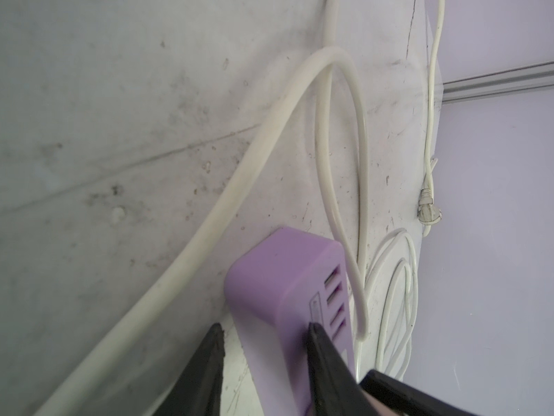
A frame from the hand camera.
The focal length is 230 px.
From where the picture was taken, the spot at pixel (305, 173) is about 137 mm away.
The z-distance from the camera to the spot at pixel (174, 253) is 82 mm.
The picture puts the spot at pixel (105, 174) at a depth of 63 mm.
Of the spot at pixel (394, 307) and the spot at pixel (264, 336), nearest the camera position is the spot at pixel (264, 336).
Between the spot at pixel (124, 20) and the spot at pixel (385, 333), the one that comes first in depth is the spot at pixel (124, 20).
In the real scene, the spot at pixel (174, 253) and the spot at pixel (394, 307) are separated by 366 mm, point to point.
